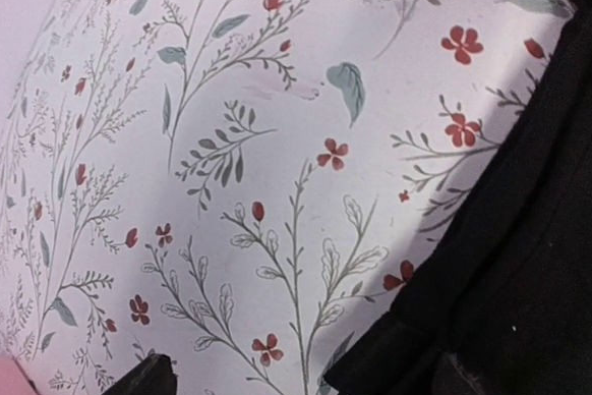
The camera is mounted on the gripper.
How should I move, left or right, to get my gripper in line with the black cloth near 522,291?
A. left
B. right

B

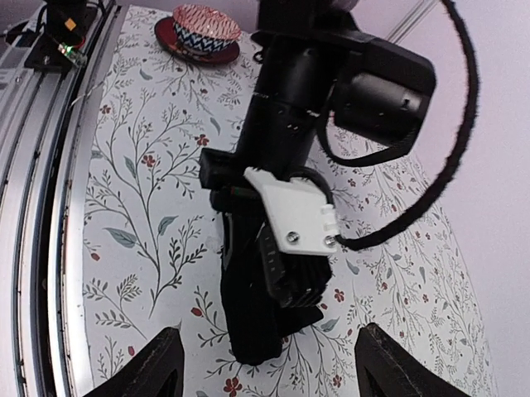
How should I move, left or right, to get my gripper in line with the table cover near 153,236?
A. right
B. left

B

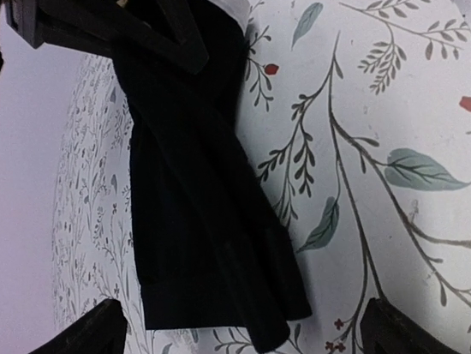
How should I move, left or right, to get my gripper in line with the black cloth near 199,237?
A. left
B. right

A

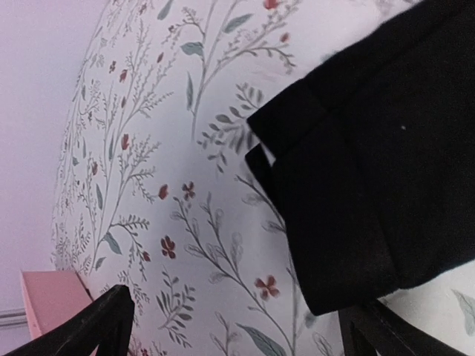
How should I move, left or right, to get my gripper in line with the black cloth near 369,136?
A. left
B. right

B

